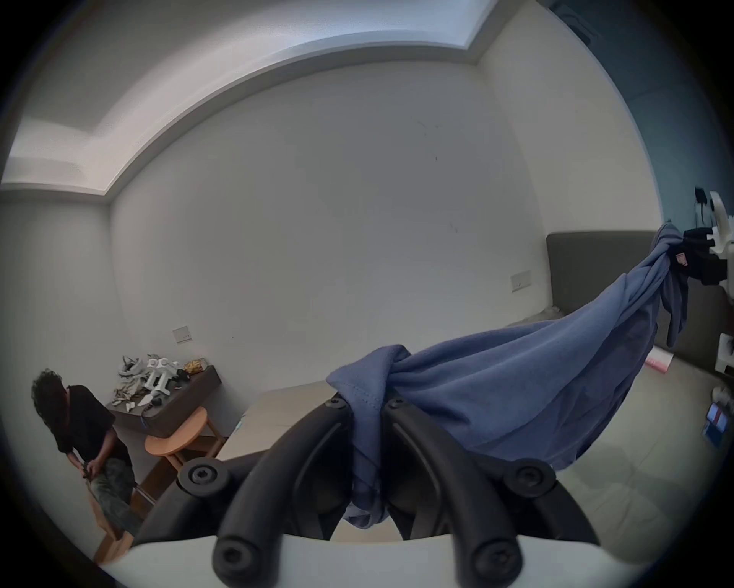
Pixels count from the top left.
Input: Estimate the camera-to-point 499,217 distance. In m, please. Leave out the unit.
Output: 1.026
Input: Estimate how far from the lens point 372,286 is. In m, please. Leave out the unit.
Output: 1.073
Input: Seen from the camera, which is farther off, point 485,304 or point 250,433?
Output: point 485,304
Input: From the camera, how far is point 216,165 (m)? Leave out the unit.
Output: 0.927
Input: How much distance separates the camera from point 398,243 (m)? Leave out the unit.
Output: 1.041
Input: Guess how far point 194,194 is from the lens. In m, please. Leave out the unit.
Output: 0.949
